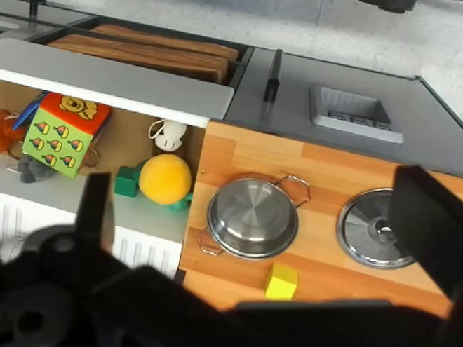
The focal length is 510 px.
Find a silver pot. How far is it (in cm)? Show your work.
Location: (252, 217)
Endpoints: (252, 179), (257, 259)
Span in pixels = sqrt((257 - 252)**2 + (259 - 179)**2) = 80 px
True span ~ 9.4 cm
Depth = focal length * true span / span in pixels = 510 * 9.4 / 80 = 59.9 cm
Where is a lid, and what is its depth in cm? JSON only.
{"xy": [366, 228], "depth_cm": 56.9}
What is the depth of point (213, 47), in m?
1.04
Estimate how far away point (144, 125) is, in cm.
69.9
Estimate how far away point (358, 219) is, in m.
0.57
